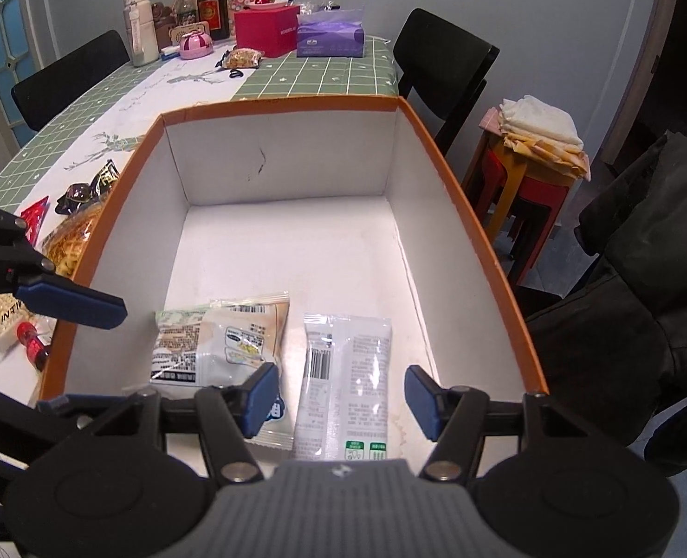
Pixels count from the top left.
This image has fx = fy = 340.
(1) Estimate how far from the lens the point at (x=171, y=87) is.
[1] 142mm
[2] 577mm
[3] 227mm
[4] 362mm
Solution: [2]
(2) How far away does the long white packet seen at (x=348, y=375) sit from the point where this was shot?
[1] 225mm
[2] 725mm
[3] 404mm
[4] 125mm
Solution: [1]
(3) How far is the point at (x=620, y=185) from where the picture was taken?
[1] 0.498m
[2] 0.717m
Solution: [1]
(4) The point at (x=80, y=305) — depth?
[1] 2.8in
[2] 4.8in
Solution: [2]
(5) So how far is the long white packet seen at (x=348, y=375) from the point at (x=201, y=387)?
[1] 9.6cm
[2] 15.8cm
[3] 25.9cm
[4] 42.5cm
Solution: [1]
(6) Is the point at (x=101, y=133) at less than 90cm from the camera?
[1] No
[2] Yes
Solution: [2]
